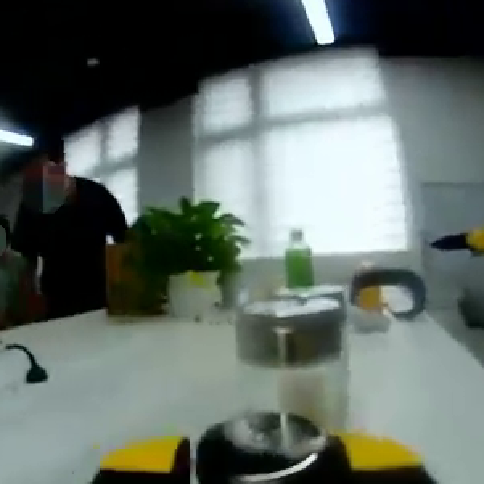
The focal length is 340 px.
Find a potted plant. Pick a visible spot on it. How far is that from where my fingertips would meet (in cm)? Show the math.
Where the fingertips would meet: at (257, 419), depth ≈ 12.4 cm
Potted plant: at (187, 250), depth ≈ 98.0 cm
Forward = object depth - fingertip depth = 98.0 - 12.4 = 85.6 cm
Right of the fingertips ≈ -22.6 cm
Down from the fingertips ≈ -17.0 cm
Total distance = √(forward² + right² + down²) = √(85.6² + (-22.6)² + (-17.0)²) = 90.2 cm
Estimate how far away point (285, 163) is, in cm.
256.3
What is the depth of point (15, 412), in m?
0.293
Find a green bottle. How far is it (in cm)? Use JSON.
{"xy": [298, 253], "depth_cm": 74.5}
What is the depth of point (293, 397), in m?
0.152
